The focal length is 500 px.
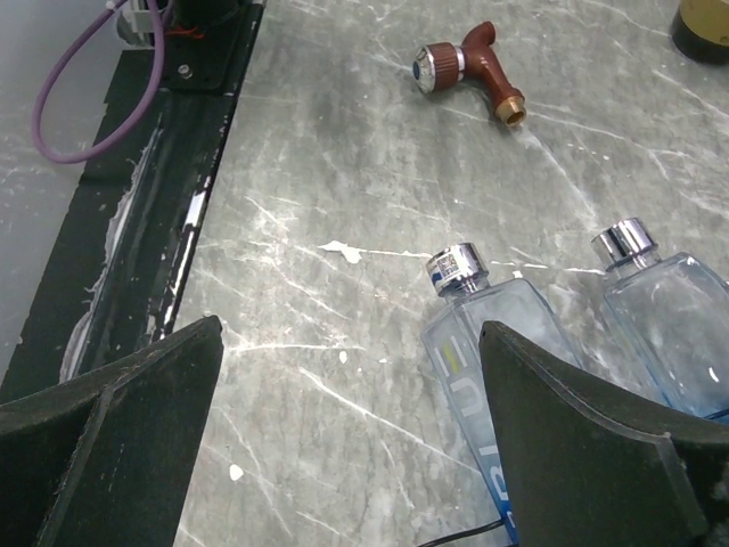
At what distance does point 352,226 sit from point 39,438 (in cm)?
33.6

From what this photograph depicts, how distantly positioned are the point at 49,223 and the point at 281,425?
0.881ft

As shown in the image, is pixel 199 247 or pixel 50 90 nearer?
pixel 199 247

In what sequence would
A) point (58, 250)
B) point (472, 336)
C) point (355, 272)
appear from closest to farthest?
point (472, 336) < point (355, 272) < point (58, 250)

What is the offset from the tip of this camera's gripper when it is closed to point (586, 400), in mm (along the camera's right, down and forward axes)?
(43, 4, -65)

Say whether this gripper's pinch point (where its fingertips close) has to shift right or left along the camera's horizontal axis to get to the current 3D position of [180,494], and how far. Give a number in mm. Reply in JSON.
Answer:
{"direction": "left", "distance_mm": 40}

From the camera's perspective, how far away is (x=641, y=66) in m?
0.43

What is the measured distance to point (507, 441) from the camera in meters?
0.12

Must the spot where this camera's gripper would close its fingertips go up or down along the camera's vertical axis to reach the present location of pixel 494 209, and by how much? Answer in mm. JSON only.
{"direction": "up", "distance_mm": 69}

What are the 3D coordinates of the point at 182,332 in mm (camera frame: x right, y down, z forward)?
(-48, 15, 130)

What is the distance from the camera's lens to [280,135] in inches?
17.15

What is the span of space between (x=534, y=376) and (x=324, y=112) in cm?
38.5

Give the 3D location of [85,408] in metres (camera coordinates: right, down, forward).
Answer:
(-0.046, 0.022, 0.081)

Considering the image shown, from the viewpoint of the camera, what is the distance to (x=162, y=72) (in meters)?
0.46

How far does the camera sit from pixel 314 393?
0.35 meters

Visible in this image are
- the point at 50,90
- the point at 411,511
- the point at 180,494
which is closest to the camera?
the point at 180,494

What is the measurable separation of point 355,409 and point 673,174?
30.7 centimetres

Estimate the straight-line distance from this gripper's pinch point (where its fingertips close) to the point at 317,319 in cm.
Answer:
22.4

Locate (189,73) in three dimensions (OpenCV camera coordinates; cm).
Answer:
(-16.3, -18.6, 45.7)

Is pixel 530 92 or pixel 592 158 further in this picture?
pixel 530 92

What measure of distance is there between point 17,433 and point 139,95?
46.8 cm

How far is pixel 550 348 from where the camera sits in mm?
272

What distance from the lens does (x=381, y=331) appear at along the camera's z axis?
363mm

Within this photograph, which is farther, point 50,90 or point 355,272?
point 50,90

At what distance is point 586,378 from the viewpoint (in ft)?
0.32

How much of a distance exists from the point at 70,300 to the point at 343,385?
0.23 metres

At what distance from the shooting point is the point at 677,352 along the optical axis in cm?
27.2
